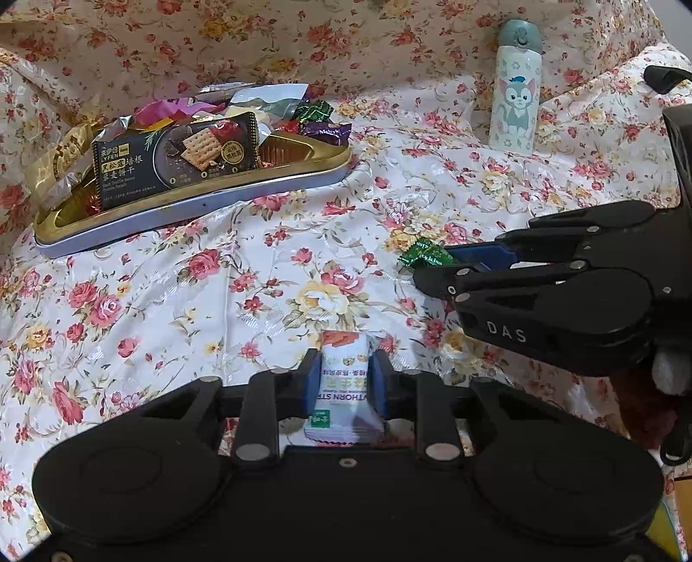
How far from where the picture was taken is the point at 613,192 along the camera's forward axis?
0.31 metres

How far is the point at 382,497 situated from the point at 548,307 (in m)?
0.09

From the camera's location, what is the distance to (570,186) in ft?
1.06

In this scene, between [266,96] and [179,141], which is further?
[266,96]

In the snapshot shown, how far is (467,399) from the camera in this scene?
0.09 meters

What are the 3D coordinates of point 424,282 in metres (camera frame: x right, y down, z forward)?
(0.046, 0.001, 0.194)

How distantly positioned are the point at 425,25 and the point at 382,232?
0.971 ft

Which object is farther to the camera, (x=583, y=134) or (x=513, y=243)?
(x=583, y=134)

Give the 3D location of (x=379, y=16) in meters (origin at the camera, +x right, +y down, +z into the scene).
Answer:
(0.036, -0.308, 0.279)

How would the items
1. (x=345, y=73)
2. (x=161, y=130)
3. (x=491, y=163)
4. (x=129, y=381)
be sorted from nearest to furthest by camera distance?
(x=129, y=381) < (x=161, y=130) < (x=491, y=163) < (x=345, y=73)

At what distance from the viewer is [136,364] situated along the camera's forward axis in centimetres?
15.5

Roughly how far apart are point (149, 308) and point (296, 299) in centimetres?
9.8

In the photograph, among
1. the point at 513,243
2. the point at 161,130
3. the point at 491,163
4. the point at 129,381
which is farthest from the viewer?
the point at 491,163

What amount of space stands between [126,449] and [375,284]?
0.571ft

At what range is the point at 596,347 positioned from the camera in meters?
0.08

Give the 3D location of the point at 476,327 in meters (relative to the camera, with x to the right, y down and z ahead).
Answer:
(0.055, 0.020, 0.131)

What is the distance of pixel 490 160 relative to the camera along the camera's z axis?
0.32 meters

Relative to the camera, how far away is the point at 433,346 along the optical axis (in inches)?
7.19

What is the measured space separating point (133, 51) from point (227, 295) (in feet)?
1.06

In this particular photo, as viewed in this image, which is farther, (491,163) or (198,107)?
(491,163)

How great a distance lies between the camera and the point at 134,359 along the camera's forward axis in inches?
6.17

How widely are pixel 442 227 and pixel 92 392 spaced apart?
0.904 ft

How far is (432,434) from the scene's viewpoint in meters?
0.07
